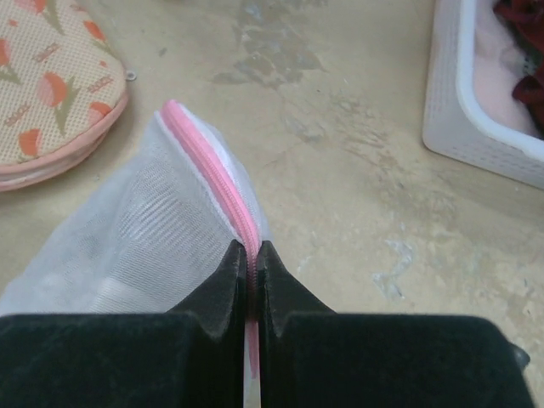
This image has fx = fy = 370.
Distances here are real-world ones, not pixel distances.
[INFO] distance the point at (306, 291) to the point at (308, 246): 0.237 meters.
[INFO] distance the point at (303, 142) to the point at (506, 101): 0.219 meters.
[INFO] distance the point at (516, 344) to the point at (422, 40): 0.336 meters.
